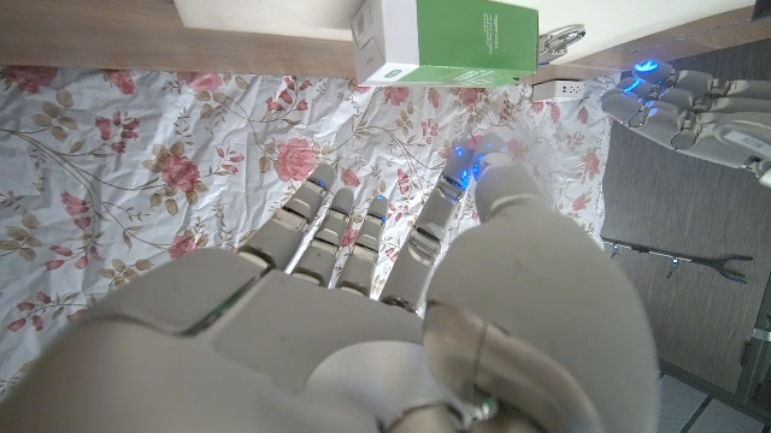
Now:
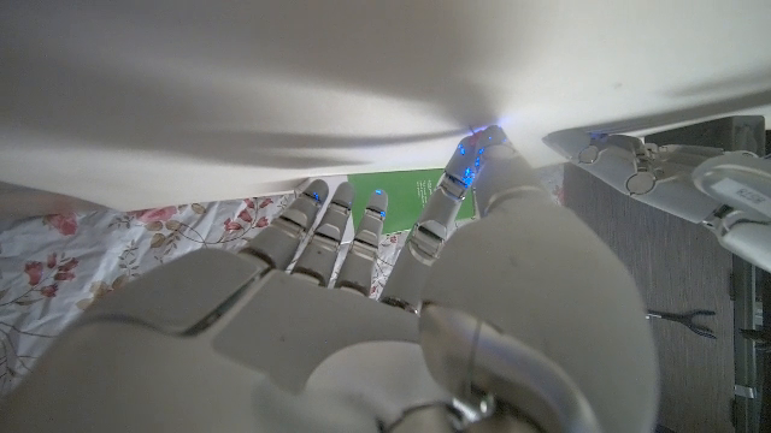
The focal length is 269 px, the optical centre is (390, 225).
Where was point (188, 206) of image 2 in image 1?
[232, 78]
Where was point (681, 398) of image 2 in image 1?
[692, 338]
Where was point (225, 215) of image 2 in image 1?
[267, 94]
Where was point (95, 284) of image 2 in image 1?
[156, 146]
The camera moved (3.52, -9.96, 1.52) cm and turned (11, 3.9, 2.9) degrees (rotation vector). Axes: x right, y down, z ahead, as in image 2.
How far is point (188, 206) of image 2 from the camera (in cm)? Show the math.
Same point in image 1: (232, 78)
Lens distortion: small, but non-square pixels can throw off triangulation
Depth ≈ 47.6 cm
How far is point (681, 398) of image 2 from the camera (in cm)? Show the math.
Same point in image 1: (692, 338)
Lens distortion: small, but non-square pixels can throw off triangulation
Depth ≈ 170.6 cm
